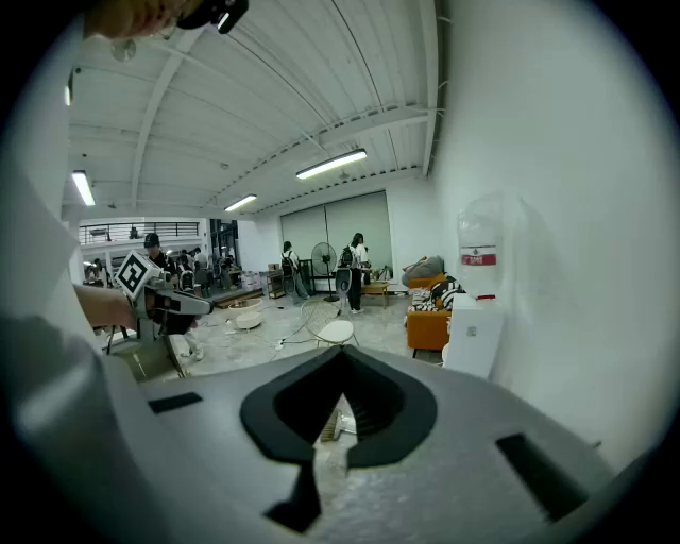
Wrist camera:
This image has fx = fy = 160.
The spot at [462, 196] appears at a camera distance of 1425 millimeters.
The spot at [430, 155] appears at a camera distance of 2317 millimeters.
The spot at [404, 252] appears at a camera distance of 3491 millimeters.
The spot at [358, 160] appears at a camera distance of 2735 millimeters.
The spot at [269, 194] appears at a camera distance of 3789 millimeters.
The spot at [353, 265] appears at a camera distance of 2678 millimeters.
